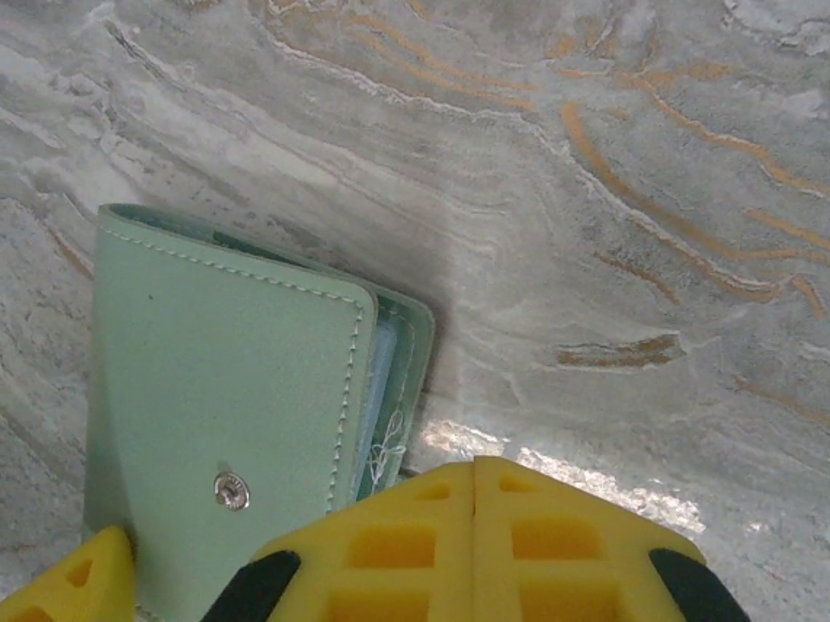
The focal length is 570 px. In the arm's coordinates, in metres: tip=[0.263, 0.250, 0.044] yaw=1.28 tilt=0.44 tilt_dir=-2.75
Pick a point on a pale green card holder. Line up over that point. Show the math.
Pale green card holder: pixel (234, 353)
Going straight down, the gripper lands at: (511, 424)
Offset right in the image ≈ -0.049 m
Offset up in the image ≈ 0.019 m
Image right, in the arm's axes = (cos(yaw), sin(yaw)) = (cos(1.28), sin(1.28)) = (0.287, 0.958)
Image up, in the arm's axes = (-sin(yaw), cos(yaw)) = (-0.958, 0.287)
Move = offset right · image right + offset up · image up = -0.049 · (0.287, 0.958) + 0.019 · (-0.958, 0.287) = (-0.032, -0.041) m
Goal = tip + move = (0.263, 0.250) + (-0.032, -0.041) = (0.231, 0.209) m
Length of the move = √((-0.032)² + (-0.041)²) = 0.052 m
Lined up before the move (within 0.02 m)? 0.052 ≥ 0.02, so no
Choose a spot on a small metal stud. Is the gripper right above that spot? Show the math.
Small metal stud: pixel (230, 490)
Going straight down, the gripper lands at: (511, 424)
Offset right in the image ≈ -0.055 m
Offset up in the image ≈ -0.012 m
Image right, in the arm's axes = (cos(yaw), sin(yaw)) = (cos(1.28), sin(1.28)) = (0.287, 0.958)
Image up, in the arm's axes = (-sin(yaw), cos(yaw)) = (-0.958, 0.287)
Move = offset right · image right + offset up · image up = -0.055 · (0.287, 0.958) + (-0.012) · (-0.958, 0.287) = (-0.004, -0.056) m
Goal = tip + move = (0.263, 0.250) + (-0.004, -0.056) = (0.259, 0.194) m
Length of the move = √((-0.004)² + (-0.056)²) = 0.056 m
Lined up (within 0.02 m)? 0.056 ≥ 0.02, so no
